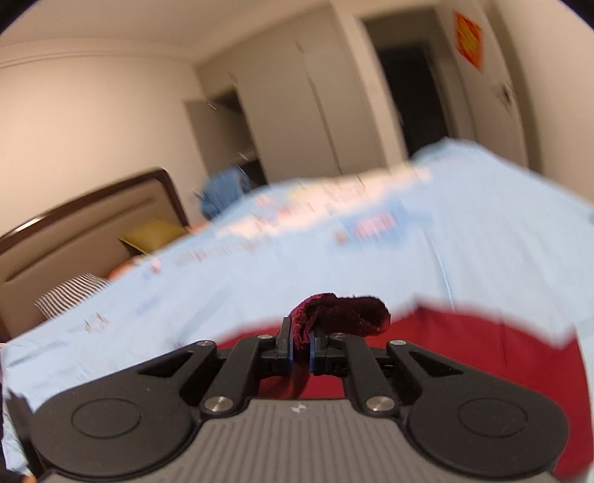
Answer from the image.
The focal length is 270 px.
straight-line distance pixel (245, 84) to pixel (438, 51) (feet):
8.6
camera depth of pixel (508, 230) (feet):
1.4
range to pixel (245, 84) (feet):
8.7
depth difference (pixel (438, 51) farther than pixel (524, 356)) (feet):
7.8
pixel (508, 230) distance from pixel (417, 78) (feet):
13.2
